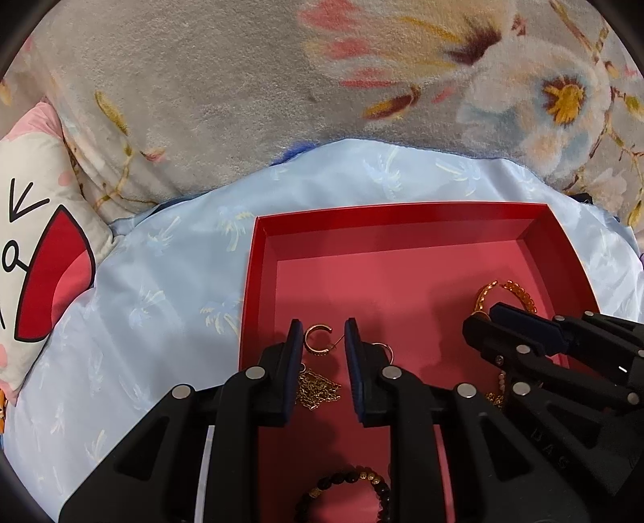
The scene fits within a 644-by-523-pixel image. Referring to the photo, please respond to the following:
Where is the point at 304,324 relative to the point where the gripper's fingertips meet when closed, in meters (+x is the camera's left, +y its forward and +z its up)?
(0.011, 0.031, -0.008)

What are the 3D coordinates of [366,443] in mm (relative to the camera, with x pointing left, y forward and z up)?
(-26, 115, -107)

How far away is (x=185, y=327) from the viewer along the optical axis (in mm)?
172

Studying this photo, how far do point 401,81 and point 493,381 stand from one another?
9.44 inches

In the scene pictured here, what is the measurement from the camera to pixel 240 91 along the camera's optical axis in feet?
0.57

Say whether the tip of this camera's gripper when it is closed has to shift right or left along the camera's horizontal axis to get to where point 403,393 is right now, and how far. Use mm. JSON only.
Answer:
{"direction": "right", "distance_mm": 26}

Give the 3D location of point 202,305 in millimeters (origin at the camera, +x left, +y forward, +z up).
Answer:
(98, 183, -36)

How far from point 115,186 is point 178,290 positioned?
0.23 metres

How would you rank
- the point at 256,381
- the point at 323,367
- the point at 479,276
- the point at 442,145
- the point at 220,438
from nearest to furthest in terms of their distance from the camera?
the point at 220,438
the point at 256,381
the point at 323,367
the point at 479,276
the point at 442,145

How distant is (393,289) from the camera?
0.557 feet

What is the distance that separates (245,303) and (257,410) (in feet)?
0.21

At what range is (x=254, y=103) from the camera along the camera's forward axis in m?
0.19

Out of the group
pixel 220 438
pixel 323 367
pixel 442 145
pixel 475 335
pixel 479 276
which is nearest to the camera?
pixel 220 438

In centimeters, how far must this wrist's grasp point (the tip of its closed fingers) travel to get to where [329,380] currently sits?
4.0

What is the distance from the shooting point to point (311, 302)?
17.0cm

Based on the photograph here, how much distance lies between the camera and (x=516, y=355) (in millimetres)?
75

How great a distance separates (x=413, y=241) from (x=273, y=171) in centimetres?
15.1

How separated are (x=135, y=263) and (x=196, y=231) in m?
0.08

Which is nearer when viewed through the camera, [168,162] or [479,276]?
[479,276]

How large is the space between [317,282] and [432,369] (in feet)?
0.33

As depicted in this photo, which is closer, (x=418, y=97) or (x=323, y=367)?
(x=323, y=367)

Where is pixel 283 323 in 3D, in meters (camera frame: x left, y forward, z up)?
(0.026, 0.163, -0.042)

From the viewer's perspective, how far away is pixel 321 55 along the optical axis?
0.480 ft

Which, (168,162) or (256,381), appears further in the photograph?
(168,162)

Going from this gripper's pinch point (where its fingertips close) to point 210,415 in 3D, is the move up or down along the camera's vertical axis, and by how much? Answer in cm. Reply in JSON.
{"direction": "down", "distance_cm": 1.7}

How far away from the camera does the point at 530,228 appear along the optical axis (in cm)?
16.7

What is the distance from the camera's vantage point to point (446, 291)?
0.17m
